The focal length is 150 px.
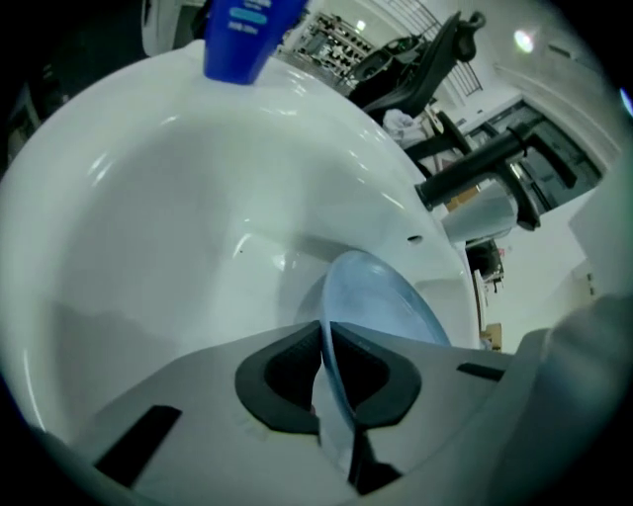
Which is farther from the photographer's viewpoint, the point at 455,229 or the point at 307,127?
the point at 455,229

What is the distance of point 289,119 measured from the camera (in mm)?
82

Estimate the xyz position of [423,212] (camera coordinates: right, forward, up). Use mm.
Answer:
(146, 181, 53)

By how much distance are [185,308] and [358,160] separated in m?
0.19

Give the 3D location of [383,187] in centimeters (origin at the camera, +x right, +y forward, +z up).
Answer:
(6.4, 13.8, 6.5)

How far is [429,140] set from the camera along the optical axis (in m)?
0.36

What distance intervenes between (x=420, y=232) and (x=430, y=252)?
5.7 cm

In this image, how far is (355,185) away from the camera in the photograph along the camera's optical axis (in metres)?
0.13

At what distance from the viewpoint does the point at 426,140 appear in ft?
1.22

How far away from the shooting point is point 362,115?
141 millimetres

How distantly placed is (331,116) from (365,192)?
0.08 metres

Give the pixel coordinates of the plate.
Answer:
[381, 302]

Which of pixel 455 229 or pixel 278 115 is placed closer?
pixel 278 115

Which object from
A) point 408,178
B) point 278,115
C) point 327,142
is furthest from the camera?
point 408,178

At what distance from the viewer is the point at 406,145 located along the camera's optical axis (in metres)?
0.42

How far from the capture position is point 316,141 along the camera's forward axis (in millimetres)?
99

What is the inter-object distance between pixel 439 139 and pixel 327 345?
637mm

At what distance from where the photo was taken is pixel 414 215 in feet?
0.55
